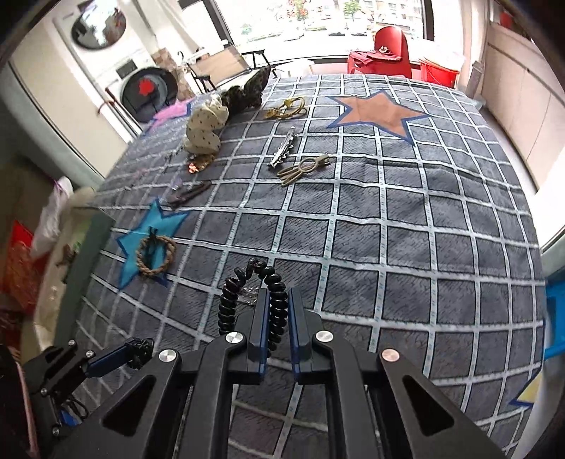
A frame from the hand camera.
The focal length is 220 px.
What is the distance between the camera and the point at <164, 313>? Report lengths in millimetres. About 174 millimetres
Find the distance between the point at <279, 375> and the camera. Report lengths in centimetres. About 12.7 centimetres
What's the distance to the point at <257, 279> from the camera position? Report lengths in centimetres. About 16.6 centimetres
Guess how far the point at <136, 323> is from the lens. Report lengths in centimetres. About 17.6 centimetres
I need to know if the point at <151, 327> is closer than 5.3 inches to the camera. No
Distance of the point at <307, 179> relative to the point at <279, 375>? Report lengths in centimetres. About 16.8 centimetres
